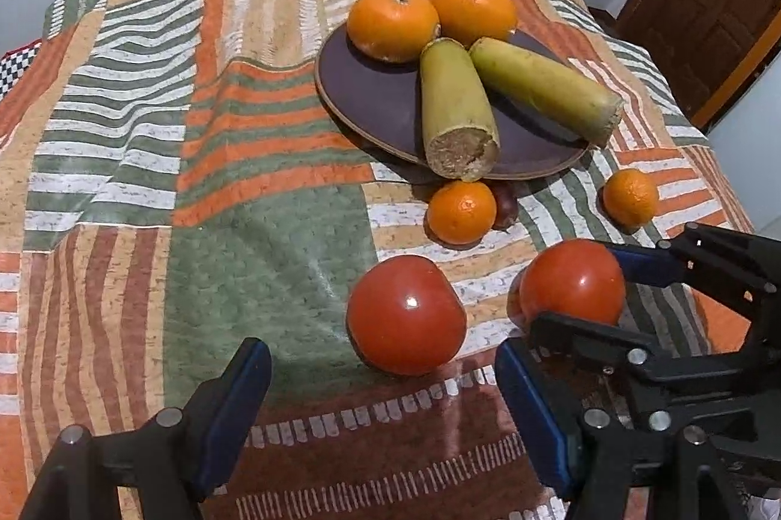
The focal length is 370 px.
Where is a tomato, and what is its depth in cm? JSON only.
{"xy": [405, 313], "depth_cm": 12.6}
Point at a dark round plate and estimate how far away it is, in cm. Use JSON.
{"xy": [371, 96], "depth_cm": 21.3}
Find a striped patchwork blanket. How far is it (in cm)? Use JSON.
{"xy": [164, 196], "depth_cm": 18.1}
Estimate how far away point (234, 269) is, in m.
0.165
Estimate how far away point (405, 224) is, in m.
0.182
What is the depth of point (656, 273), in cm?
14.0
